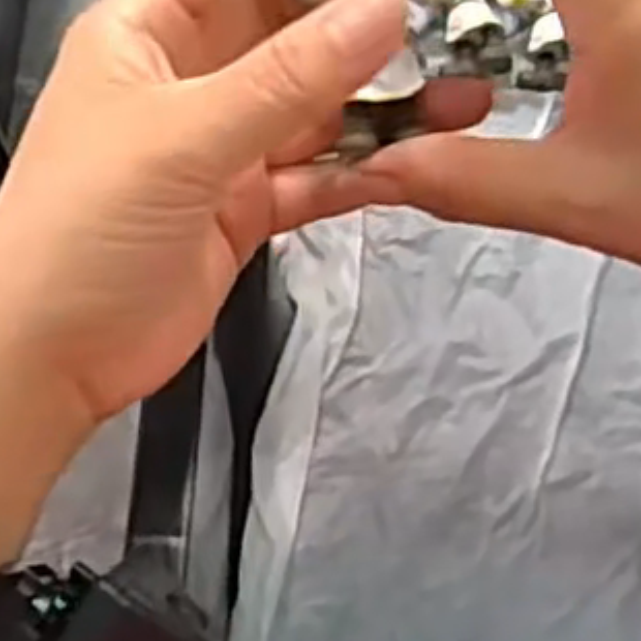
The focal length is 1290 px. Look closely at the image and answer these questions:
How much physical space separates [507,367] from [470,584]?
7.1 cm

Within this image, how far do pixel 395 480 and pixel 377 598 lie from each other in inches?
1.46

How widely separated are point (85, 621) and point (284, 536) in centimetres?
12.8

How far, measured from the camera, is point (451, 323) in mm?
432

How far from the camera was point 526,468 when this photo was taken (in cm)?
41.1

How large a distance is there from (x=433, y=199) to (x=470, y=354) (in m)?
0.139

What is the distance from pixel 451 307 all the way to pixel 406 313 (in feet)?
0.051

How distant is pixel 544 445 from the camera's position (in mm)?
414

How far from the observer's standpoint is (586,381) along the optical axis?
1.390 ft

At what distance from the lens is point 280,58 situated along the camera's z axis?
25.8cm

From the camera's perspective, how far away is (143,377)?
28.5cm

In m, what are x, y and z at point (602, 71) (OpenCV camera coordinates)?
(0.059, -0.052, 0.267)

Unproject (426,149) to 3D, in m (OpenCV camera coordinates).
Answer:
(0.024, -0.039, 0.291)

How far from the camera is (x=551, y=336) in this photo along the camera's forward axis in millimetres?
424

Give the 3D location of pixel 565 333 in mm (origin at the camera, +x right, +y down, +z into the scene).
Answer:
(81, 4, 422)

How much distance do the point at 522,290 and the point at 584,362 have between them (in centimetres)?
3.2

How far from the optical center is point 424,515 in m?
0.407

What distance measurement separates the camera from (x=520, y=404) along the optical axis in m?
0.417
